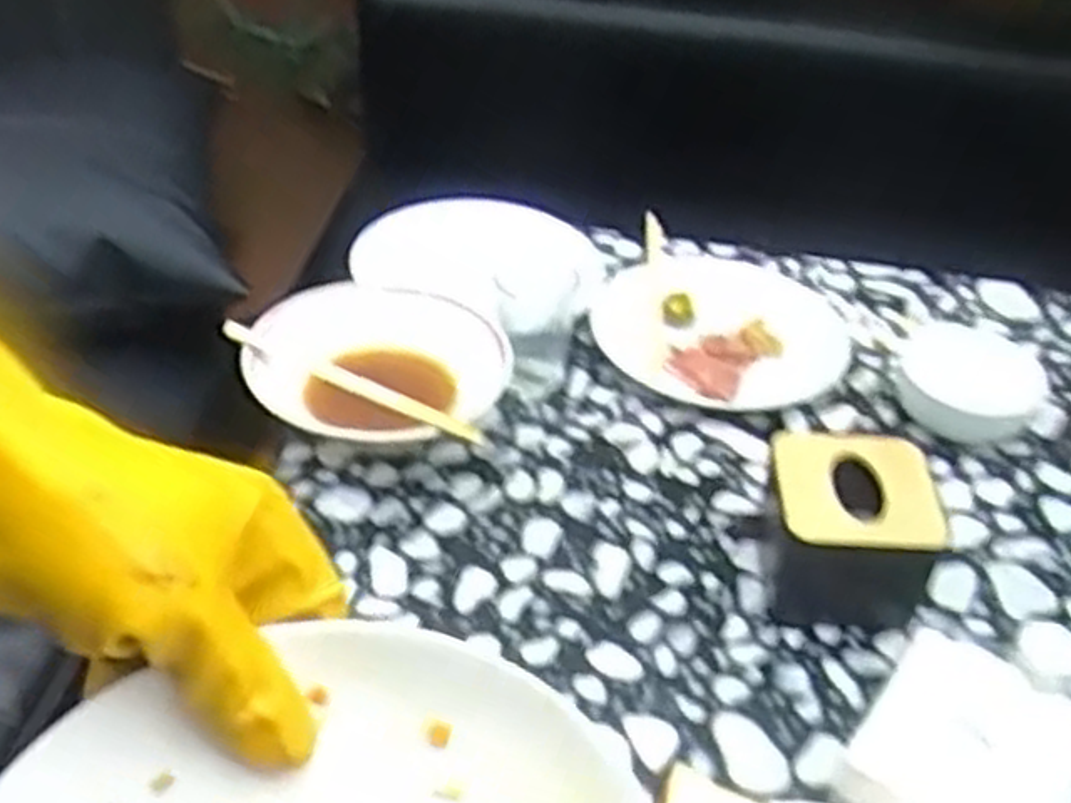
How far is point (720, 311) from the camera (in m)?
1.041
